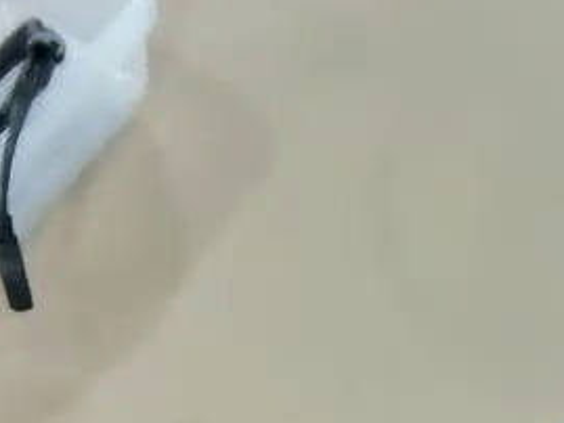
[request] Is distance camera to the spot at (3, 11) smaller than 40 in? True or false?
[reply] true
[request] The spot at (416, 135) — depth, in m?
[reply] 0.552
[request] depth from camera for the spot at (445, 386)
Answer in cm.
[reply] 46.7
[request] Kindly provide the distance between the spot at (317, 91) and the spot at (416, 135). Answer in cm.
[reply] 8.2
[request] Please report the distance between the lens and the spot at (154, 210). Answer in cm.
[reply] 52.9
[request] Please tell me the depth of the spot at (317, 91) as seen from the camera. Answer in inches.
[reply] 22.5
